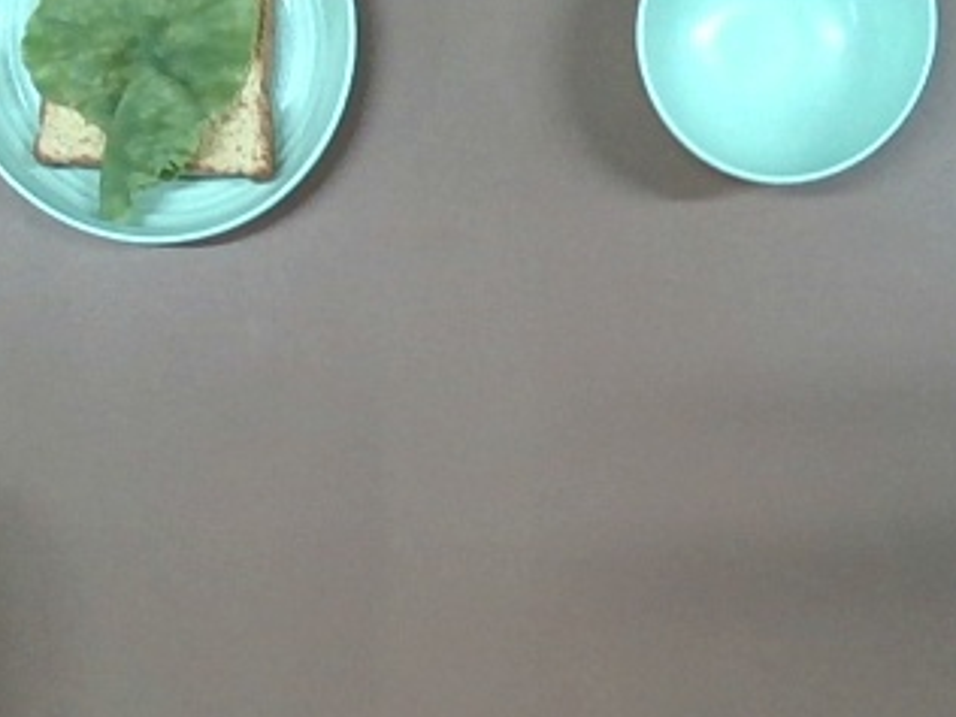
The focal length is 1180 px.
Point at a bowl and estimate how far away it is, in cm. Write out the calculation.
Location: (785, 28)
Edge pixels: (636, 27), (936, 27)
Size in pixels = 936 − 636 = 300 px
Real size ≈ 13.6 cm
Distance = focal length × real size / size in pixels = 1180 × 13.6 / 300 = 53.5 cm
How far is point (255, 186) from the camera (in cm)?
57.8
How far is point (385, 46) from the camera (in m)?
0.580
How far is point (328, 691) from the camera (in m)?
0.636
